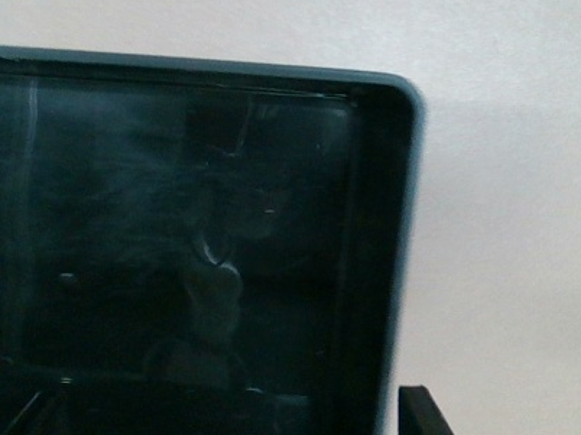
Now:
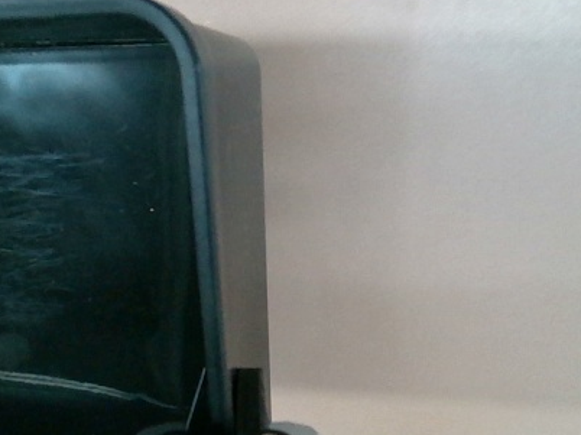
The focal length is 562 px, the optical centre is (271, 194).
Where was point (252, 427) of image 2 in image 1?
on the gripper
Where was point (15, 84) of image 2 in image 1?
out of view
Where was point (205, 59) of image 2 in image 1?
moved
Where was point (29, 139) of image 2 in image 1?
out of view
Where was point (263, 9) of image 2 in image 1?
out of view
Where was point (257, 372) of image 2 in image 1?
on the gripper
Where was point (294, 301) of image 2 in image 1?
out of view
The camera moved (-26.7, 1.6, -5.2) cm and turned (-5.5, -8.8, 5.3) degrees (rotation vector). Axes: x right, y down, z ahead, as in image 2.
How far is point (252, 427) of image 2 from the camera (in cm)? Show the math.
In image 1: it moves with the camera, so can't triangulate
Depth by eye ≈ 12.6 cm
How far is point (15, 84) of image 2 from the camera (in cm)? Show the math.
In image 1: out of view, so can't triangulate
Depth by eye ≈ 20.2 cm
